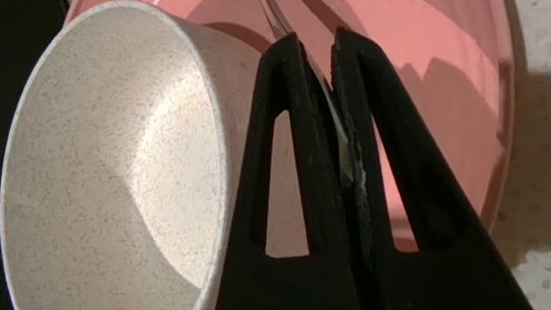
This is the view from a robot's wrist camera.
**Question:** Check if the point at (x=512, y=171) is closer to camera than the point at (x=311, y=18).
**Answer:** yes

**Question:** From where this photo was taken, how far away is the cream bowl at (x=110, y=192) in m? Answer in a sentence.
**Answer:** The range from the camera to the cream bowl at (x=110, y=192) is 0.244 m.

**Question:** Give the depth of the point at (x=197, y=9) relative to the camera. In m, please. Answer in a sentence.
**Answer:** Along the camera's viewing axis, the point at (x=197, y=9) is 0.247 m out.

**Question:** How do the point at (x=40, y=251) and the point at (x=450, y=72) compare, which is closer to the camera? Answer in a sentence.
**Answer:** Looking at the point at (x=40, y=251) and the point at (x=450, y=72), what sits nearer the lens is the point at (x=450, y=72).

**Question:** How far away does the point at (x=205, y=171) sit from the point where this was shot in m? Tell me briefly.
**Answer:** The point at (x=205, y=171) is at a depth of 0.232 m.

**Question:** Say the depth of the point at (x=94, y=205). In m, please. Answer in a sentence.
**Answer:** From the lens, the point at (x=94, y=205) is about 0.240 m away.

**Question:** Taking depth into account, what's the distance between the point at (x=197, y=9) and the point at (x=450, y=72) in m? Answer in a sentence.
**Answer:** In the real scene, the point at (x=197, y=9) and the point at (x=450, y=72) are separated by 0.111 m, point to point.

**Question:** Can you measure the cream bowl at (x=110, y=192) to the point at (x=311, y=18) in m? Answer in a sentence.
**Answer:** distance from the cream bowl at (x=110, y=192) to the point at (x=311, y=18) is roughly 0.098 m

